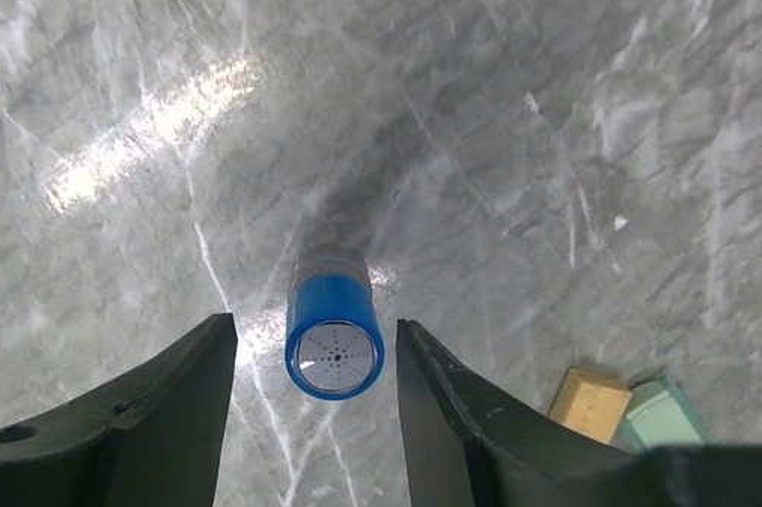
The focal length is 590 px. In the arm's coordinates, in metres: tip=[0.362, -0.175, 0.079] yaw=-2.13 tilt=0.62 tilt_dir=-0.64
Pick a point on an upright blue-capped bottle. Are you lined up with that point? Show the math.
Upright blue-capped bottle: pixel (336, 348)
Spot straight below the gripper: (314, 312)
Error right in the picture ~ 0.006 m
Error up in the picture ~ -0.008 m
Picture right, in the arm's axes = (cos(yaw), sin(yaw)) = (cos(-2.13), sin(-2.13)) = (-0.531, -0.848)
Picture up, in the arm's axes = (-sin(yaw), cos(yaw)) = (0.848, -0.531)
Move = error right * picture right + error up * picture up = 0.006 * (-0.531, -0.848) + (-0.008) * (0.848, -0.531) = (-0.010, -0.001) m
Goal = tip + move = (0.362, -0.175) + (-0.010, -0.001) = (0.352, -0.176) m
Length of the move = sqrt((-0.010)**2 + (-0.001)**2) = 0.010 m
Lined up (within 0.02 m)? 0.010 < 0.02, so yes
